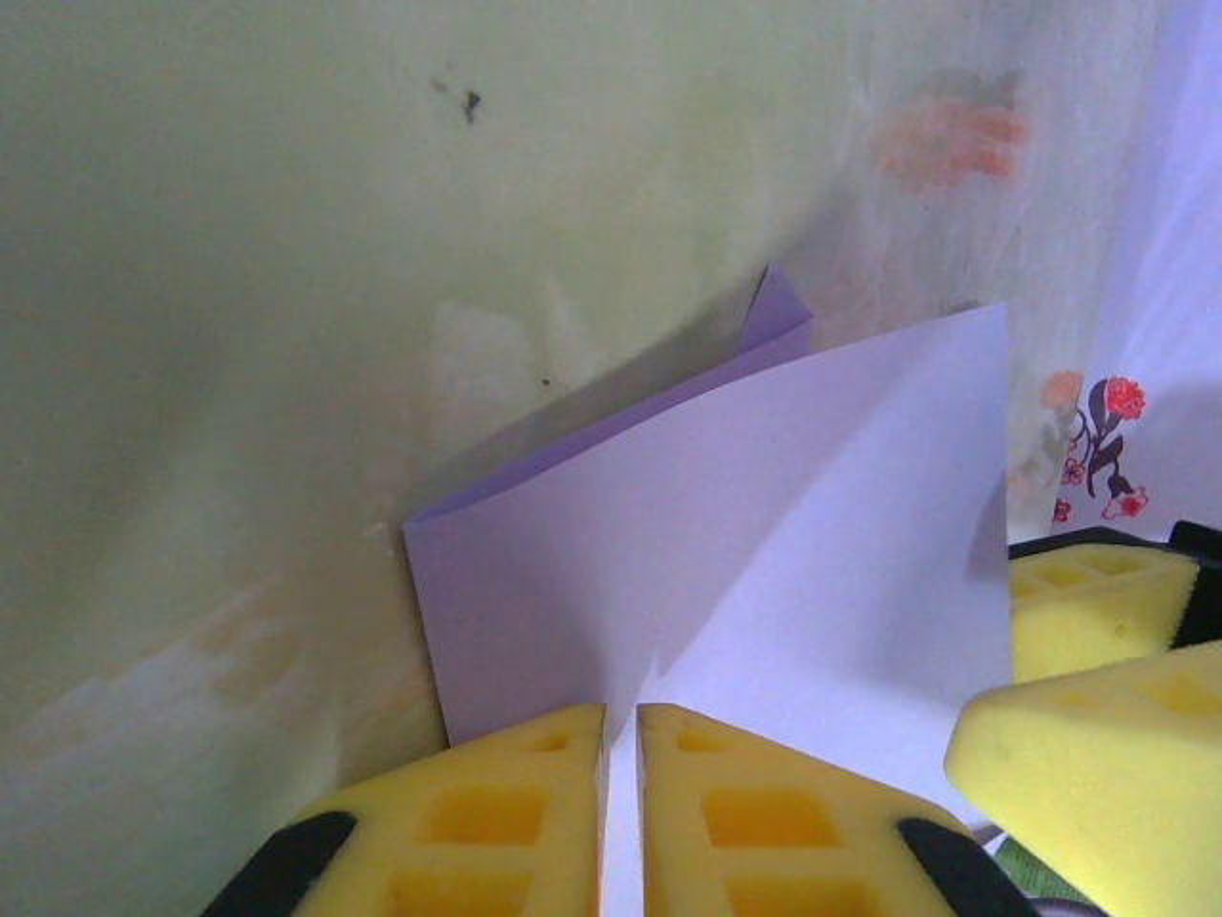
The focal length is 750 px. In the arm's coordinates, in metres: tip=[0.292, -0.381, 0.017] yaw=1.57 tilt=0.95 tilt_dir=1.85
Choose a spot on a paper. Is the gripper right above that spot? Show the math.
Paper: pixel (774, 553)
Spot straight below the gripper: (613, 689)
Gap right in the picture ~ 0.033 m
Gap up in the picture ~ 0.010 m
Picture right, in the arm's axes = (cos(yaw), sin(yaw)) = (cos(1.57), sin(1.57)) = (0.001, 1.000)
Picture up, in the arm's axes = (-sin(yaw), cos(yaw)) = (-1.000, 0.001)
Move = gap right * picture right + gap up * picture up = 0.033 * (0.001, 1.000) + 0.010 * (-1.000, 0.001) = (-0.010, 0.033) m
Target = tip + move = (0.292, -0.381) + (-0.010, 0.033) = (0.282, -0.348) m
Length of the move = sqrt((-0.010)**2 + 0.033**2) = 0.034 m
Lined up (within 0.02 m)? 0.034 >= 0.02, so no
